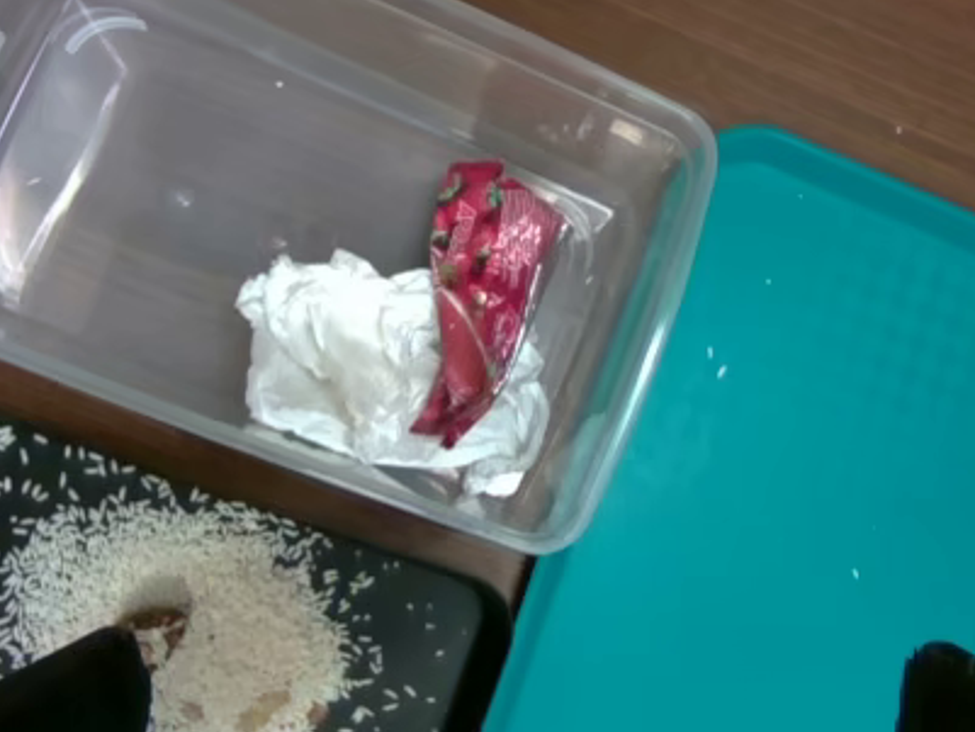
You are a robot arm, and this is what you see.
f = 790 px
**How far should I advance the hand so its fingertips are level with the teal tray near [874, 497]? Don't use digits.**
eleven inches

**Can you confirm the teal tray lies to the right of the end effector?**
yes

